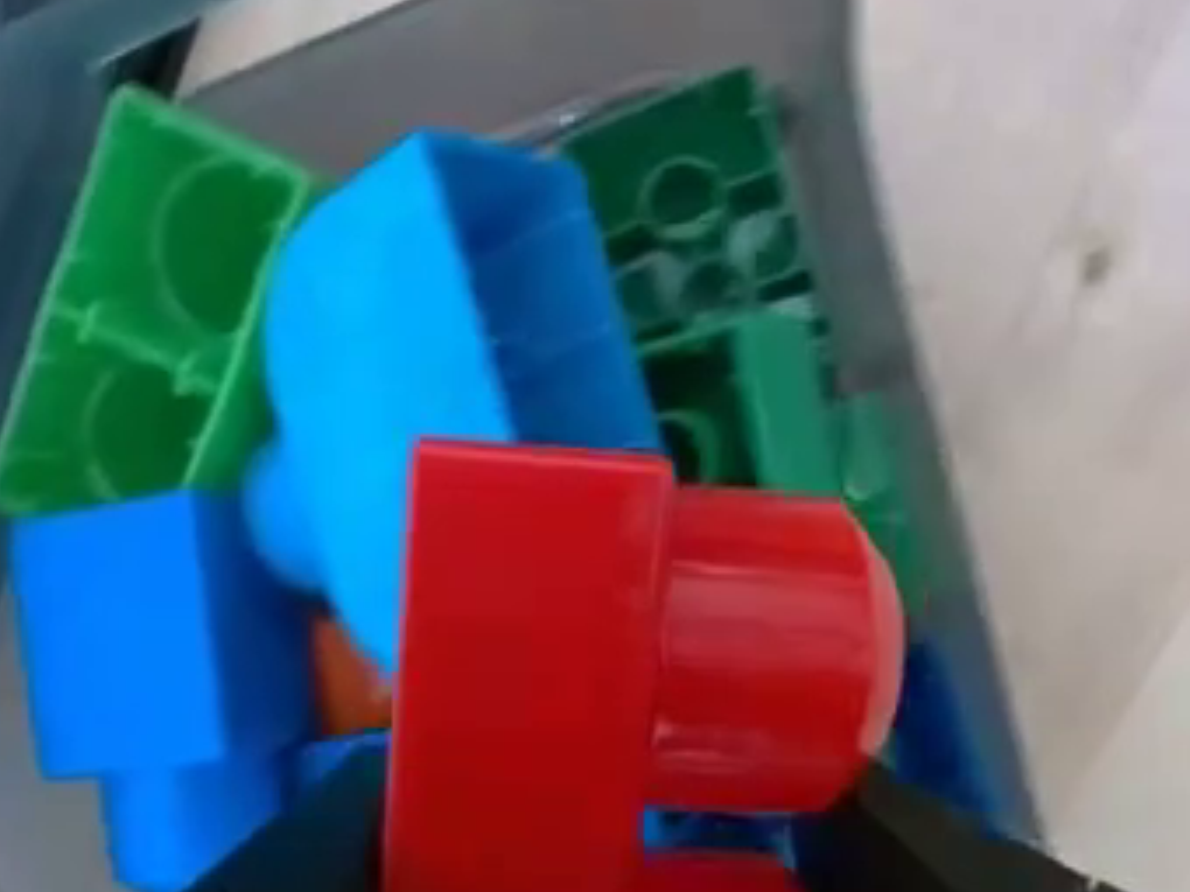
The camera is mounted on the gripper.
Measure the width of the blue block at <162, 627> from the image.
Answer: About 4.1 cm.
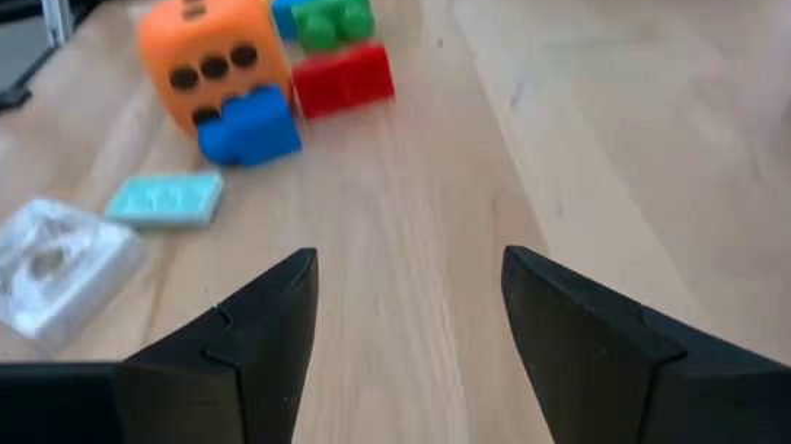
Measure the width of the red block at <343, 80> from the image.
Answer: About 3.5 cm.
